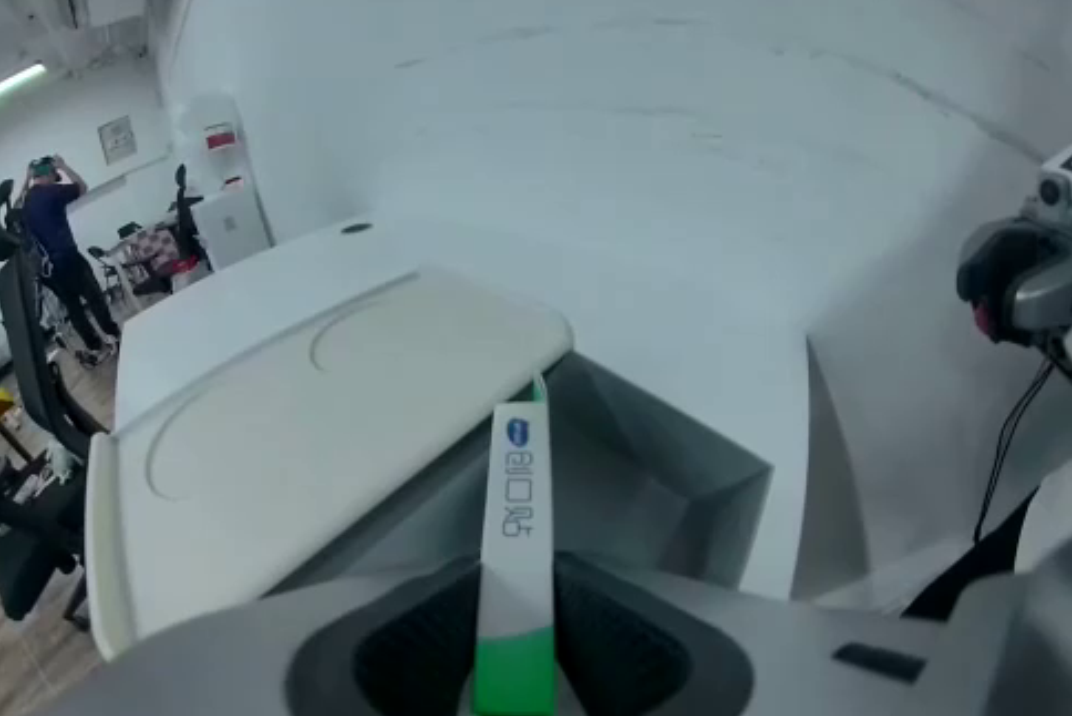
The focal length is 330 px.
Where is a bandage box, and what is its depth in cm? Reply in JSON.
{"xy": [517, 559], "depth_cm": 9.6}
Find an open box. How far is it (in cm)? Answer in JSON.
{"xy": [667, 479], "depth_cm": 18.0}
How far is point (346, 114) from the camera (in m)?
0.594
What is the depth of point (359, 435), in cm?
12.7
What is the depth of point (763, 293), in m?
0.342
